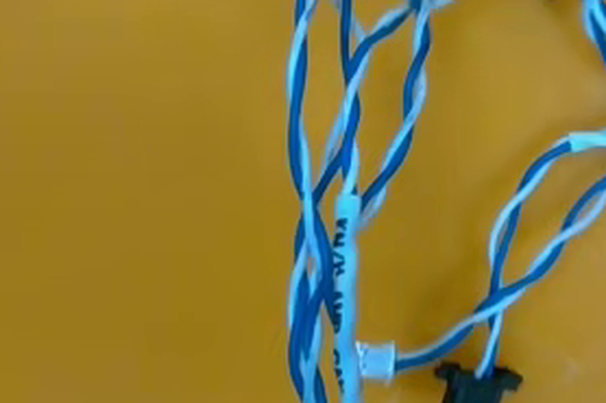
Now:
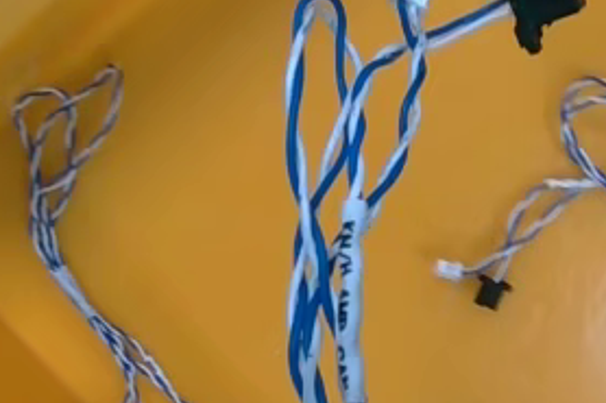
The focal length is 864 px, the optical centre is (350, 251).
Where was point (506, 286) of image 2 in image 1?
[506, 377]
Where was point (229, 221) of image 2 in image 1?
out of view
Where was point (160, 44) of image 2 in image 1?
out of view
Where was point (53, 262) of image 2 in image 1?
out of view
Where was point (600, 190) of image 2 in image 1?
out of view
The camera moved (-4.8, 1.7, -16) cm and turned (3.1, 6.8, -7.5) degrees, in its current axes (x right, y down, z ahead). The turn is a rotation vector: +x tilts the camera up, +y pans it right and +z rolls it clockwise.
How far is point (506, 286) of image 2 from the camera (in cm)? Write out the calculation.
Same point in image 1: (506, 377)
Lens distortion: small
Without the rotation = (506, 377) rotated by (-3.1, -6.8, 7.5) degrees = (382, 436)
Shift in y = 436 - 286 = 150 px
Pixels from centre = 436 - 251 = 185 px
Depth = (focal length * move down - pixels from centre * move ahead) / shift = (864 * 1.7 - 185 * (-16)) / 150 = (1468.8 - (-2960)) / 150 = 4428.8 / 150 = 29.5 cm
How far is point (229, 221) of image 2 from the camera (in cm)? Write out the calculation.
Same point in image 1: out of view, so can't triangulate
Estimated depth ≈ 28.8 cm
